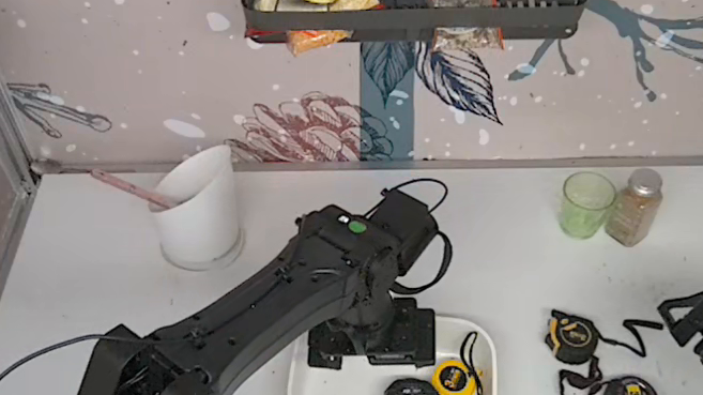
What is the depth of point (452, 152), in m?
1.276
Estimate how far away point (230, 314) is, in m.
0.566
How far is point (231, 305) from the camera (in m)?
0.575
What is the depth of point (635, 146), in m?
1.268
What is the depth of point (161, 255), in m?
1.106
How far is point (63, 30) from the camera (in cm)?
109.8
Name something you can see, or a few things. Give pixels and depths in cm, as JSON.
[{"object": "white pitcher", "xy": [202, 230], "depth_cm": 104.4}]
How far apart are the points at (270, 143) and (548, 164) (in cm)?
45.0
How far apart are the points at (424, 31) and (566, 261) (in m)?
0.417
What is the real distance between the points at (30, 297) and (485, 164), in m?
0.716
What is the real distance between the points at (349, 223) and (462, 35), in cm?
35.3
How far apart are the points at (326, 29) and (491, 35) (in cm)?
19.4
